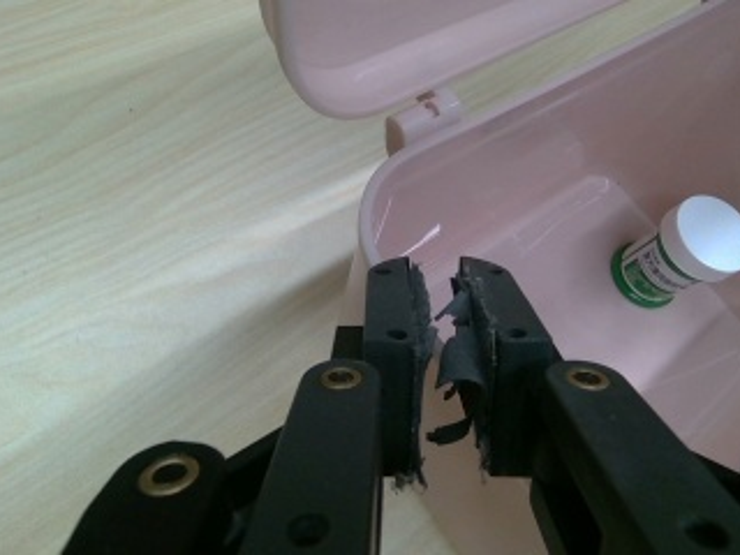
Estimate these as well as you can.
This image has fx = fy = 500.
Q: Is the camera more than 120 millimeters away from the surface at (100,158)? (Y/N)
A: Y.
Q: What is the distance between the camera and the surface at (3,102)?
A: Its depth is about 25.6 centimeters.
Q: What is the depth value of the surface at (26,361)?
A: I'd say 21.2 centimeters.
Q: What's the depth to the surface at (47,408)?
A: The surface at (47,408) sits about 20.6 centimeters away.
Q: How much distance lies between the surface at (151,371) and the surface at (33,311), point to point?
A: 5.7 centimeters or so.
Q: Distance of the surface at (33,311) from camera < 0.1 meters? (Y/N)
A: N.
